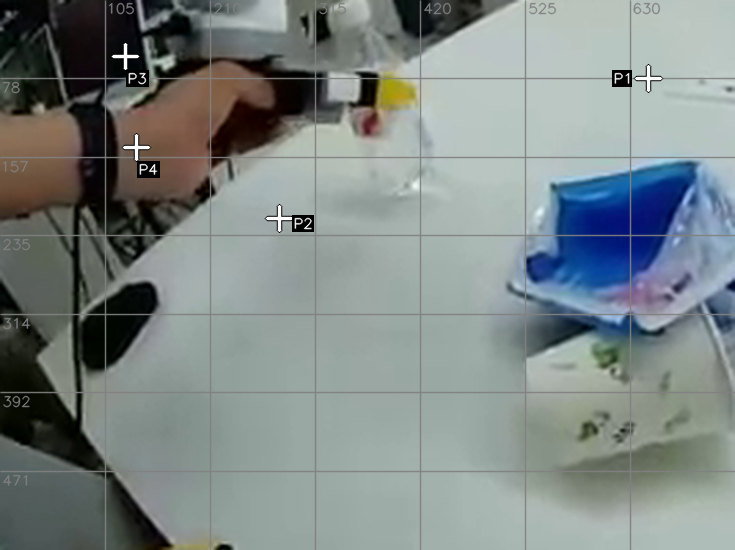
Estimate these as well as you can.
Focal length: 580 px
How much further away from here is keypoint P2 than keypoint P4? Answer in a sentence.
With keypoint P4 set to zero depth, keypoint P2 sits at 22.8 centimeters.

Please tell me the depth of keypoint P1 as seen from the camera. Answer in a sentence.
From the lens, keypoint P1 is about 54.4 centimeters away.

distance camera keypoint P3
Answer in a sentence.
In camera coordinates, keypoint P3 has a depth of 69.7 centimeters.

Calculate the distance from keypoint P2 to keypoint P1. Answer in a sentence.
Keypoint P2 and keypoint P1 sit about 40.9 centimeters from each other.

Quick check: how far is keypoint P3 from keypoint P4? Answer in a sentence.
The estimated distance from keypoint P4 to keypoint P3 is 45.5 centimeters.

